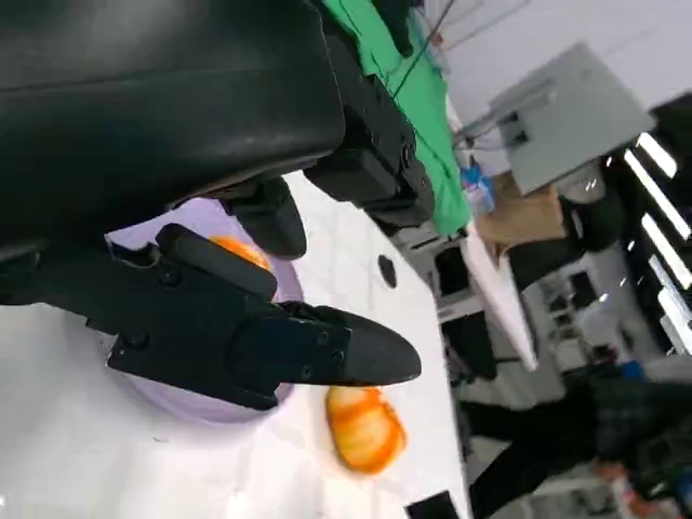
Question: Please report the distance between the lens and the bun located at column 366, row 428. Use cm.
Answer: roughly 39.2 cm

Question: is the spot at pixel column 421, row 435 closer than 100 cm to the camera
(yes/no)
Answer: yes

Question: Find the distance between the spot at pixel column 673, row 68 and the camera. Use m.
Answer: roughly 1.876 m

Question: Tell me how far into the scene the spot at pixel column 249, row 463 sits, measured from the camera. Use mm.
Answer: roughly 304 mm

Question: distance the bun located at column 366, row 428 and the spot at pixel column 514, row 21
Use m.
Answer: roughly 1.989 m

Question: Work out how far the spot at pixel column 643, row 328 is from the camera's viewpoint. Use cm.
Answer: roughly 428.8 cm

